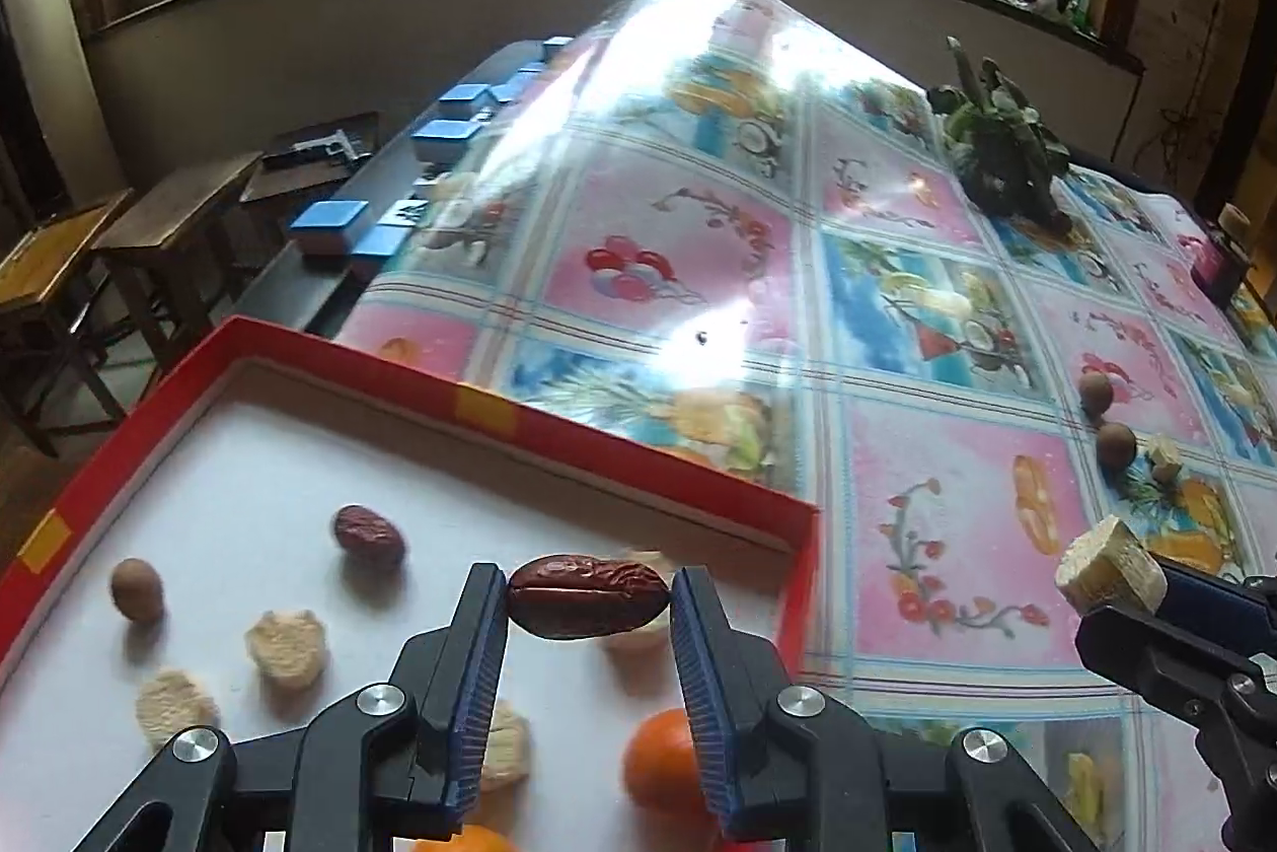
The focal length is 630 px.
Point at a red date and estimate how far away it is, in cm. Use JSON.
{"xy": [585, 594], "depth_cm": 11.4}
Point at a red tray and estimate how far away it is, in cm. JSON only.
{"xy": [412, 382], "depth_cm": 23.4}
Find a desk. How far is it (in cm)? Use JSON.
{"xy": [948, 342], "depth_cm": 29.4}
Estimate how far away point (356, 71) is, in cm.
120.9
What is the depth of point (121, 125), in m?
1.276
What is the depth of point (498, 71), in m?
0.542
